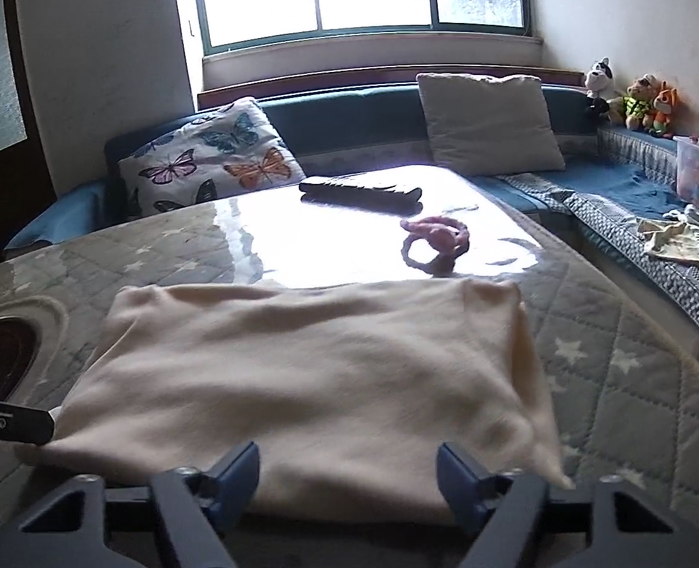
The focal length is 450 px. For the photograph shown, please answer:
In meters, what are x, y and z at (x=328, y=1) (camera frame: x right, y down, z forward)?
(-0.125, -1.750, 2.355)

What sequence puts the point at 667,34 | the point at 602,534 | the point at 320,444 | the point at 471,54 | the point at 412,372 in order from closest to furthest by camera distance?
the point at 602,534 → the point at 320,444 → the point at 412,372 → the point at 667,34 → the point at 471,54

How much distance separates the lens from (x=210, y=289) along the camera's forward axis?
0.300m

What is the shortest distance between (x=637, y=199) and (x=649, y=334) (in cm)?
146.2

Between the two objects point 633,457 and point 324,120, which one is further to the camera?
point 324,120

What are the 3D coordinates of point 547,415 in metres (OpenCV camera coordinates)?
(0.096, 0.061, 0.194)

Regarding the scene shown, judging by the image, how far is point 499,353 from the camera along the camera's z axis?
0.699 ft

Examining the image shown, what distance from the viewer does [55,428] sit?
7.80 inches

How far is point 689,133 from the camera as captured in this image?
4.939ft

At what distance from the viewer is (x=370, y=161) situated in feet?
6.298

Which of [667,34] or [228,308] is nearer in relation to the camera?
[228,308]

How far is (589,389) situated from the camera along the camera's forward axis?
220 mm

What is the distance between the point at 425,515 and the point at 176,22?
2.140 metres

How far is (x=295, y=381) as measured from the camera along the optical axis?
21.8cm

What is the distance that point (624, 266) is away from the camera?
120.7 cm

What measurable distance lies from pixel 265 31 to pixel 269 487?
2.785 metres

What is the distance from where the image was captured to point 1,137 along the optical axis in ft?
6.286

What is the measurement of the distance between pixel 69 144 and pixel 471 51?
7.649 ft

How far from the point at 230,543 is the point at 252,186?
1.484 meters

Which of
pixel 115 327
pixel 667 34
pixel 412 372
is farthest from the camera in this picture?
pixel 667 34

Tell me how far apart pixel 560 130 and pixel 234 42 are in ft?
6.212

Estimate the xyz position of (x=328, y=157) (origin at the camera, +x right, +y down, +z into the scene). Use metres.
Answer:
(-0.092, -0.551, 1.891)

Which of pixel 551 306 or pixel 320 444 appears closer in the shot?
pixel 320 444
